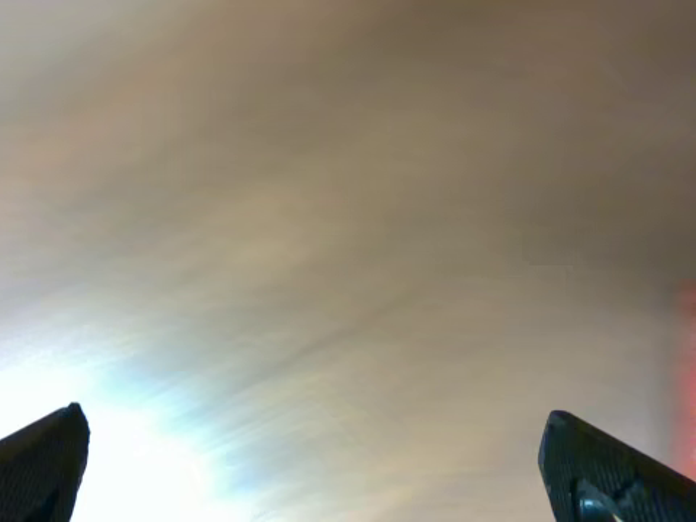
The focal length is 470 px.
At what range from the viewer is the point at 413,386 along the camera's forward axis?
0.270m

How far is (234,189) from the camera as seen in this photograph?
307mm

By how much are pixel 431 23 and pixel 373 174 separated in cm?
10.5

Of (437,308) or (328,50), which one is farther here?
(328,50)

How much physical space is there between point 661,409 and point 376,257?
0.166m

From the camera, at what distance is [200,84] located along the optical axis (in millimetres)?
323

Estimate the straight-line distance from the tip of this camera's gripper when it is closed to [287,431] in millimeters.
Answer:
196

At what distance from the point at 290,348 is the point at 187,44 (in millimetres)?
228

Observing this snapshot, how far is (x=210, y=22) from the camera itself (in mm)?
326

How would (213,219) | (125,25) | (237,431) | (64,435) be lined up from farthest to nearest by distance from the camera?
(125,25), (213,219), (237,431), (64,435)

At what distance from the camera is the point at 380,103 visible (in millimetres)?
299

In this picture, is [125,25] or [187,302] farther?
[125,25]

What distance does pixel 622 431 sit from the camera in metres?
0.249

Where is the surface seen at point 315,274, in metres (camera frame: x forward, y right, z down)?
(0.289, -0.021, 0.008)

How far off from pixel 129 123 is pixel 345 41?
6.46 inches

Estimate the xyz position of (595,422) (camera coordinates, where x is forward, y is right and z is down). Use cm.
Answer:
(25.2, 12.7, 8.4)

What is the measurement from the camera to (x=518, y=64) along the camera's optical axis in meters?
0.288

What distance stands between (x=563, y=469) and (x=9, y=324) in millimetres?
368

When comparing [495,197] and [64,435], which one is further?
[495,197]

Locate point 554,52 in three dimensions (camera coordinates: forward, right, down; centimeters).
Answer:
(28.6, 12.2, -12.4)

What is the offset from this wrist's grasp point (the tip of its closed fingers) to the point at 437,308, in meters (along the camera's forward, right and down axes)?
(0.180, 0.058, -0.007)

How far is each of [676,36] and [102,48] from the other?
1.240 feet

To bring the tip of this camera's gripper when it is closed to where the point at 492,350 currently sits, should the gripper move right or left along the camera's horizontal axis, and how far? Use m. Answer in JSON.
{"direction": "right", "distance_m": 0.086}

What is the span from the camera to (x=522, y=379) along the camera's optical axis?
0.856 feet

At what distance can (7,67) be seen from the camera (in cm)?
35.4

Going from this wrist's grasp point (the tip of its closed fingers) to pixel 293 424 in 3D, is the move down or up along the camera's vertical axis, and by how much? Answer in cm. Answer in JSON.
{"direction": "down", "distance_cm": 6.2}

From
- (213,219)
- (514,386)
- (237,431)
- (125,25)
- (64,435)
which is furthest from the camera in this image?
(125,25)
